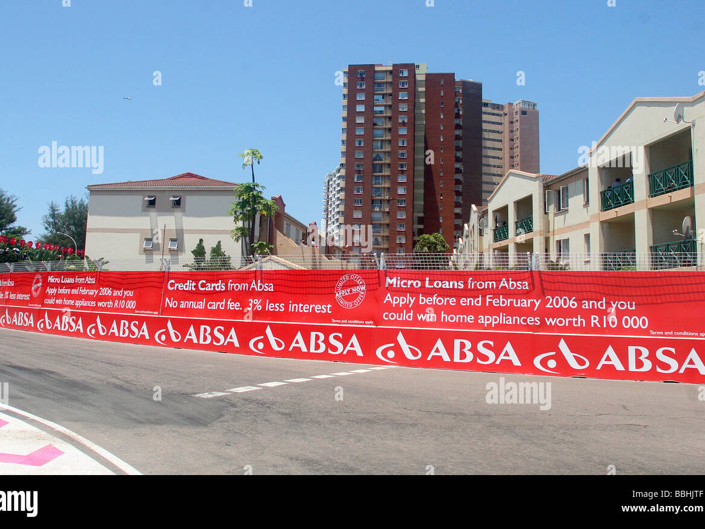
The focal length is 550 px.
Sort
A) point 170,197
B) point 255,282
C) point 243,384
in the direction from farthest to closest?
1. point 170,197
2. point 255,282
3. point 243,384

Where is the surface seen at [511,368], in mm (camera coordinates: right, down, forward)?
(3473, 2279, 12108)

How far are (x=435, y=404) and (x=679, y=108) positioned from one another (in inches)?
697

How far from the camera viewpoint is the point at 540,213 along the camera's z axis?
101 feet

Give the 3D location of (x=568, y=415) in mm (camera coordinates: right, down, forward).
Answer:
(2952, 2073, 7594)

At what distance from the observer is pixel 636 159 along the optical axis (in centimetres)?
2302

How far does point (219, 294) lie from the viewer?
16.7 m

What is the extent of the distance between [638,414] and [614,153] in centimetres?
1921

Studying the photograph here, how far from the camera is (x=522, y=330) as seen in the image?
1288cm

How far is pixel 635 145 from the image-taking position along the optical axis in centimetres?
2305

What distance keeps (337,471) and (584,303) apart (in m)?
9.46

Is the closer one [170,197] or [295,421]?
[295,421]

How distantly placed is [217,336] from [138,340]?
10.7 feet

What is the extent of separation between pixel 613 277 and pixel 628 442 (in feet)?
23.0

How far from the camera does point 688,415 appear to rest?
7883 mm

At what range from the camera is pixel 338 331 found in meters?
13.8

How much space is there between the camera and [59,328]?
19354 mm

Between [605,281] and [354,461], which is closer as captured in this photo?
[354,461]

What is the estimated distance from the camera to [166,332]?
16.3 m

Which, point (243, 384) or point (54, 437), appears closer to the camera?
point (54, 437)

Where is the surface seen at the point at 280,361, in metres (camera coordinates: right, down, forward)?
(-1.79, 2.41, 13.62)

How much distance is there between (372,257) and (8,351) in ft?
31.2

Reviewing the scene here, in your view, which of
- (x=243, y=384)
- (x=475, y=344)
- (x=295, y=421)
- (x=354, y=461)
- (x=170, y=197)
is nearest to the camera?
(x=354, y=461)
